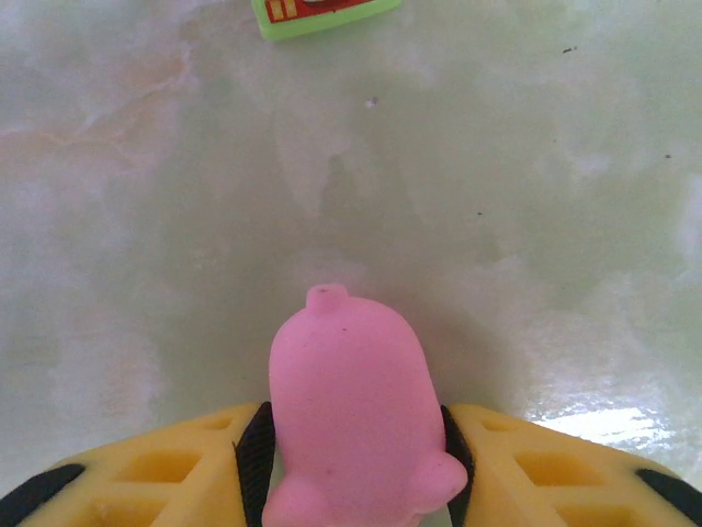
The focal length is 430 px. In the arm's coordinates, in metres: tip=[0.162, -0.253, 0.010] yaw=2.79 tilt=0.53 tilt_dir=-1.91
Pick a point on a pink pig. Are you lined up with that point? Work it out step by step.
Pink pig: at (359, 423)
Where the gripper would land: (355, 398)
Error right in the picture ≈ 0.001 m
Error up in the picture ≈ 0.001 m
Picture right, in the arm's axes = (cos(yaw), sin(yaw)) = (cos(2.79), sin(2.79)) = (-0.939, 0.344)
Picture up, in the arm's axes = (-sin(yaw), cos(yaw)) = (-0.344, -0.939)
Move = error right × picture right + error up × picture up = 0.001 × (-0.939, 0.344) + 0.001 × (-0.344, -0.939) = (-0.001, -0.001) m
New position = tip + move = (0.162, -0.253) + (-0.001, -0.001) = (0.161, -0.254) m
Length of the move = √((-0.001)² + (-0.001)²) = 0.001 m
Lined up (within 0.02 m)? 0.001 < 0.02, so yes
